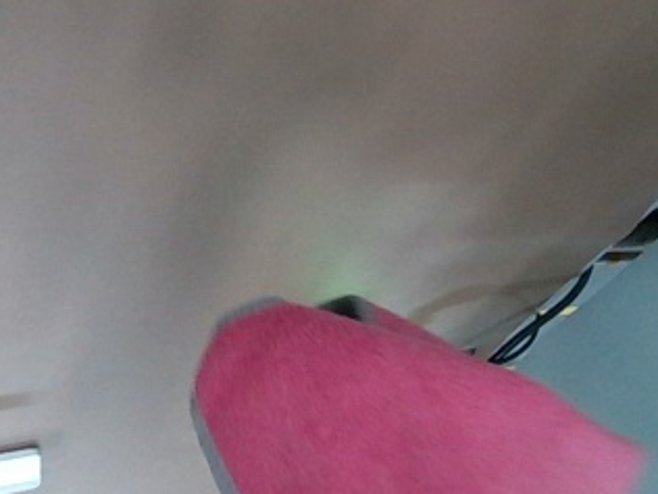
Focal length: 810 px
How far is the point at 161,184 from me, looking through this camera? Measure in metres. 0.560
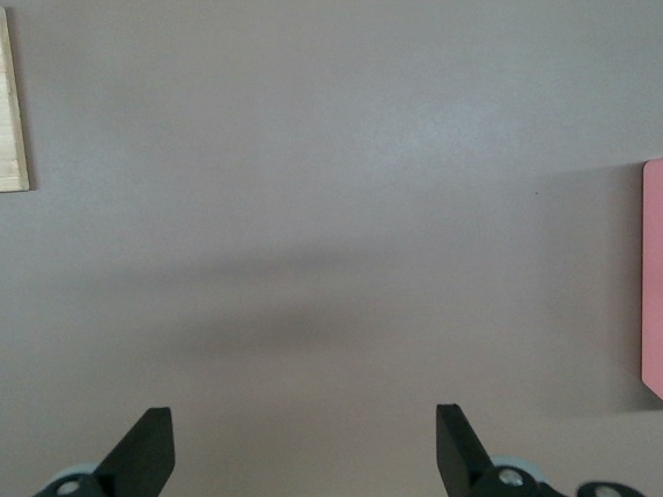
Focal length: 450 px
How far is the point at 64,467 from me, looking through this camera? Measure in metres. 0.677
